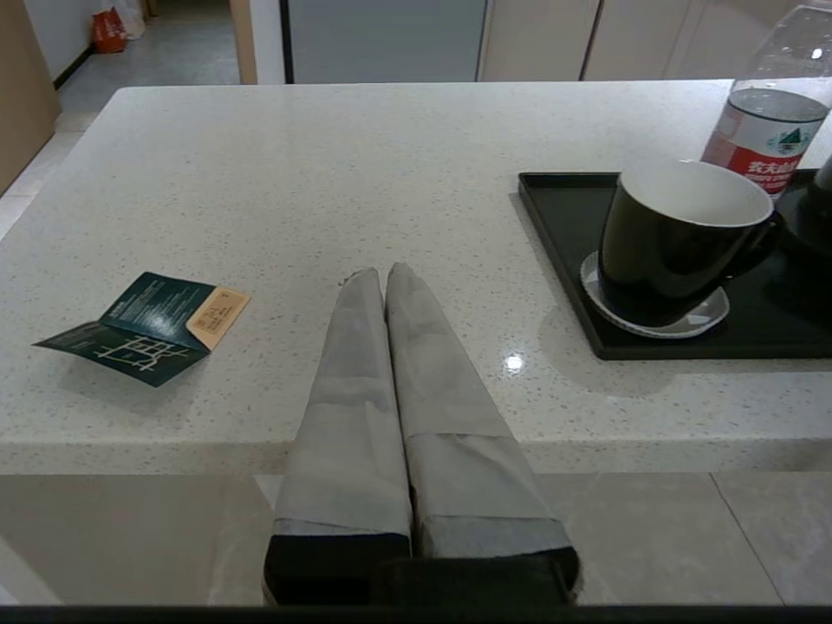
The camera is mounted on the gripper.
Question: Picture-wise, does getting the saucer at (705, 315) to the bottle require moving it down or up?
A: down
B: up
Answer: B

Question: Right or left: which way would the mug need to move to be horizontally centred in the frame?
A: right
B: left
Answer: B

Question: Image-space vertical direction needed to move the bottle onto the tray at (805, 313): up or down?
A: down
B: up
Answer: A

